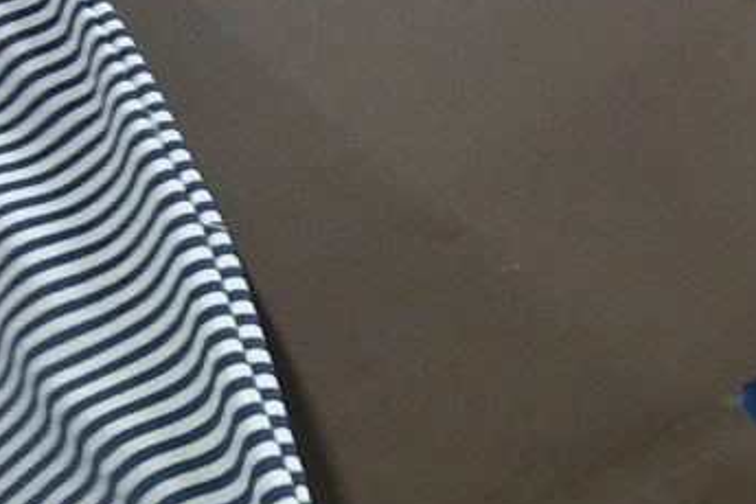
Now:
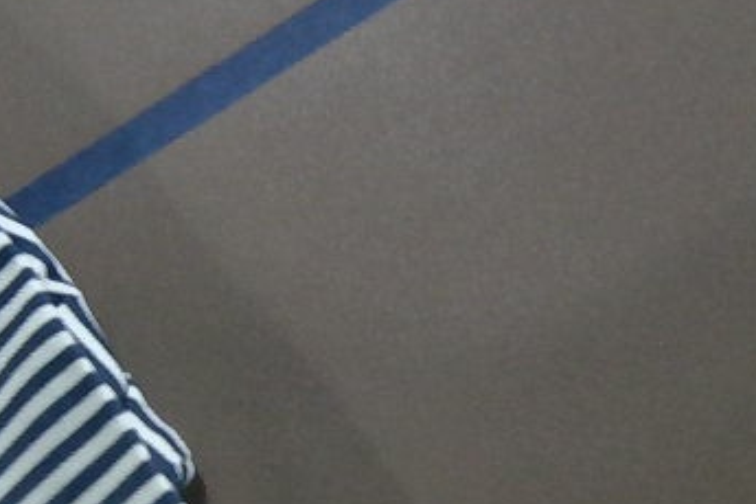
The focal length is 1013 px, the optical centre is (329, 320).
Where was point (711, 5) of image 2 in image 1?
out of view
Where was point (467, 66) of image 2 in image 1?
out of view
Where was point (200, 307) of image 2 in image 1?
out of view
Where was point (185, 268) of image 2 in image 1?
out of view
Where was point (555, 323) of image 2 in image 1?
out of view
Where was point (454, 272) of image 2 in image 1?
out of view
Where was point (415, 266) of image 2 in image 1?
out of view
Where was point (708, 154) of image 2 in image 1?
out of view
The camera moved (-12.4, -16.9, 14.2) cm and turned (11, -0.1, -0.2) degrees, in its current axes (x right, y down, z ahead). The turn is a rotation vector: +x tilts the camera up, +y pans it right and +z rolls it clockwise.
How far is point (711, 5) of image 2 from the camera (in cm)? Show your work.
Match in image 1: out of view, so can't triangulate
Depth ≈ 19.5 cm
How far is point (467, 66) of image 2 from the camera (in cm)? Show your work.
Match in image 1: out of view, so can't triangulate
Depth ≈ 20.1 cm
